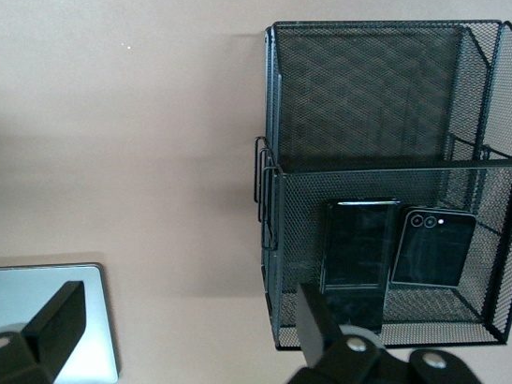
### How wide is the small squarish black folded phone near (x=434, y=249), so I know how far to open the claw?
Probably around 7.1cm.

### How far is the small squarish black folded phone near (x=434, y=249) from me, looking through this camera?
Around 36.2cm.

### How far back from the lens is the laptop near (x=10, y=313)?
I'd estimate 53.7cm.

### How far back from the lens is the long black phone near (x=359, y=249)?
Close to 36.5cm.

